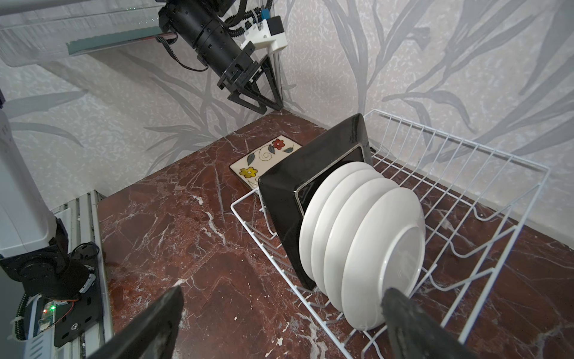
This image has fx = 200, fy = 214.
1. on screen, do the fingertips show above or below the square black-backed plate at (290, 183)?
below
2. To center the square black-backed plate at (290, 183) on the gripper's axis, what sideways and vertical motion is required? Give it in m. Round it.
0.02 to the right / 0.04 down
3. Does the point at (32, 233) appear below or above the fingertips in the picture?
above
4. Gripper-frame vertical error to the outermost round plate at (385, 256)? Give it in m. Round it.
0.10 down
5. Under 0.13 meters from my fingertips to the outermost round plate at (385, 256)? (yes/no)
no
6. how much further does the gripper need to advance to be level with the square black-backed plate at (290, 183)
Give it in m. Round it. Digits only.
0.18
